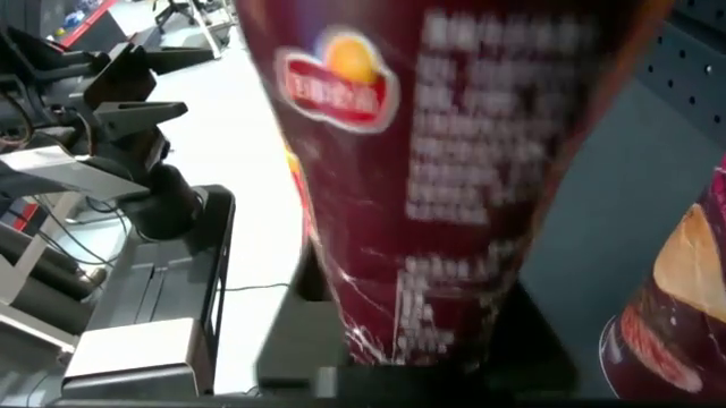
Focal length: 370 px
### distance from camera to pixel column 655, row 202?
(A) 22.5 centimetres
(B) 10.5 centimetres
A

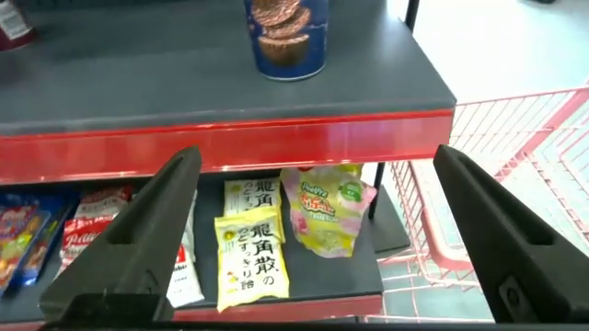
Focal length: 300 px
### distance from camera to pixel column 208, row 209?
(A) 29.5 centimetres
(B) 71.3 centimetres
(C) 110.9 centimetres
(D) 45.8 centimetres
B

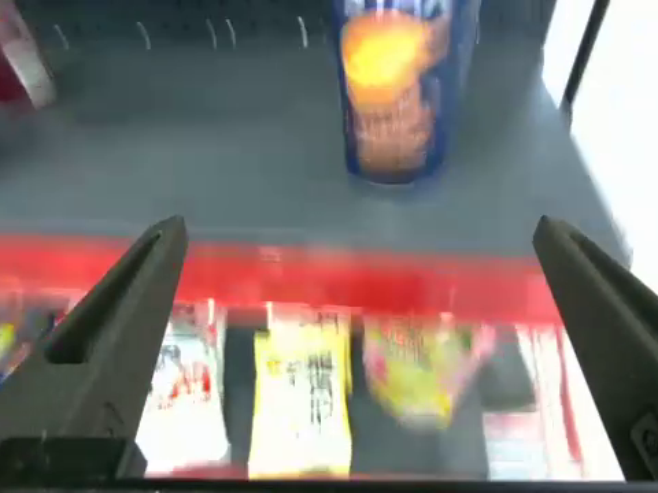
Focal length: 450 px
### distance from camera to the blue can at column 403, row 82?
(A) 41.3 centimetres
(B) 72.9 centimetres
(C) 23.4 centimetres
C

